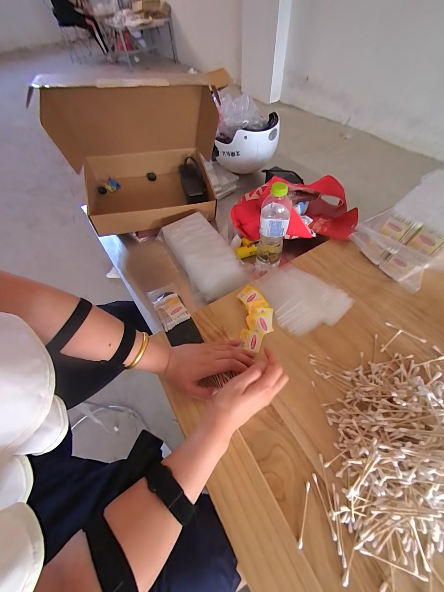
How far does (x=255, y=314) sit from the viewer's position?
0.487 meters

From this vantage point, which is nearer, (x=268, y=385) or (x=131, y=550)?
(x=131, y=550)

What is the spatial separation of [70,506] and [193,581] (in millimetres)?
173

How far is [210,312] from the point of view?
510mm

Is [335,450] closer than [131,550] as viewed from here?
No

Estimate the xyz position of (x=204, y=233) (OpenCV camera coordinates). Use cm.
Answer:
(-4.6, -16.9, 63.0)

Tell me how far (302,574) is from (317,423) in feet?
0.570

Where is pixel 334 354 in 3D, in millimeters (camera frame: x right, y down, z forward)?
(211, 111, 437)

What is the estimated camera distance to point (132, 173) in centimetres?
79.2

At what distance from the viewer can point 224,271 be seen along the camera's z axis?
0.567m

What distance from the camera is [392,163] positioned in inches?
59.31

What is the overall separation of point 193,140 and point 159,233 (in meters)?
0.327

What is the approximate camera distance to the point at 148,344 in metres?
0.396

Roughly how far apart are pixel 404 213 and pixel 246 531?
0.577 m

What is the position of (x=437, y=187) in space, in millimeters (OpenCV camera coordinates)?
(422, -213, 456)

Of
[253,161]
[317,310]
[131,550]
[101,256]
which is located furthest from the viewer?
[101,256]

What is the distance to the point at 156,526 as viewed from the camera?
0.248 meters

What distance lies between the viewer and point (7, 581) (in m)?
0.128

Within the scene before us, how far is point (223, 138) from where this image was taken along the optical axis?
834 millimetres

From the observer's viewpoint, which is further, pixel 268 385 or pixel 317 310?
pixel 317 310

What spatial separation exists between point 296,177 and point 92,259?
3.781 feet

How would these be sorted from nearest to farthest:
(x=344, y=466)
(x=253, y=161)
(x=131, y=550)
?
(x=131, y=550), (x=344, y=466), (x=253, y=161)

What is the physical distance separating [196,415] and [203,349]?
108 millimetres
